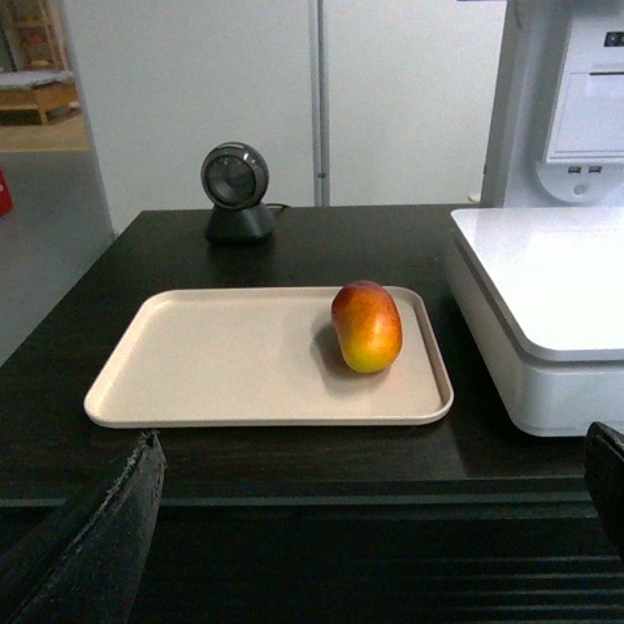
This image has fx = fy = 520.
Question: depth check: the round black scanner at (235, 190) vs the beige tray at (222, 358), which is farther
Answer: The round black scanner

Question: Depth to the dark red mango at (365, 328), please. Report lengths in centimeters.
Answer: Around 44.2cm

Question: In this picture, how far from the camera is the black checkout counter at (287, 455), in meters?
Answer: Around 0.390m

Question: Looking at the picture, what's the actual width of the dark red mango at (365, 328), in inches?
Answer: Around 2.3in

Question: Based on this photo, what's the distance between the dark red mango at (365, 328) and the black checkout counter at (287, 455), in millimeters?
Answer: Around 125mm

